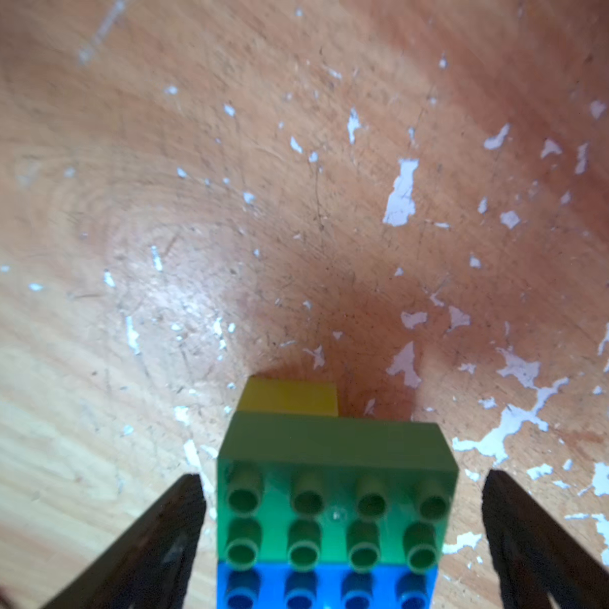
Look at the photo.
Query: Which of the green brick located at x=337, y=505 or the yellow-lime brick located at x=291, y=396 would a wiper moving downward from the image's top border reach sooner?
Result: The yellow-lime brick
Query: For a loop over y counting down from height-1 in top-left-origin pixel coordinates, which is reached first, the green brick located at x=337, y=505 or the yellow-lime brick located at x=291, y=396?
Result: The green brick
